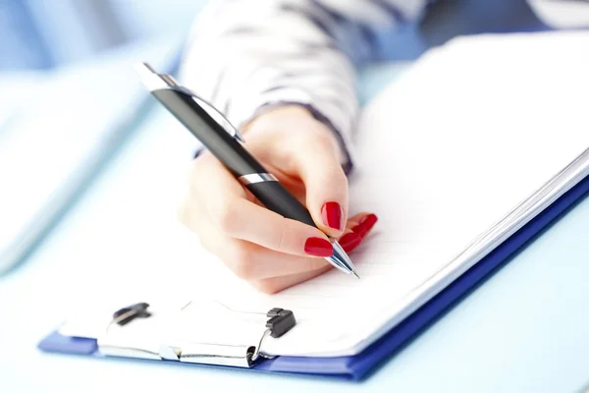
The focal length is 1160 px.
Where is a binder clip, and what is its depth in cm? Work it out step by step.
Position in the image: (196, 348)
Edge pixels: (98, 342), (294, 324)
Size in pixels = √((294 − 98)² + (342 − 324)²) = 197 px
Physical size ≈ 7.8 cm
Depth = focal length × physical size / size in pixels = 1160 × 7.8 / 197 = 45.9 cm
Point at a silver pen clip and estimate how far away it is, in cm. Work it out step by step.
Position in the image: (174, 84)
Edge pixels: (136, 65), (244, 140)
Size in pixels = √((244 − 136)² + (140 − 65)²) = 131 px
Physical size ≈ 5.9 cm
Depth = focal length × physical size / size in pixels = 1160 × 5.9 / 131 = 52.2 cm
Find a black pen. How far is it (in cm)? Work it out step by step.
Position in the image: (233, 151)
Edge pixels: (142, 63), (358, 277)
Size in pixels = √((358 − 142)² + (277 − 63)²) = 304 px
Physical size ≈ 13.1 cm
Depth = focal length × physical size / size in pixels = 1160 × 13.1 / 304 = 50.0 cm
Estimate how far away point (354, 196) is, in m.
0.541
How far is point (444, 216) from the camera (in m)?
0.485
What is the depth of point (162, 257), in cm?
55.1
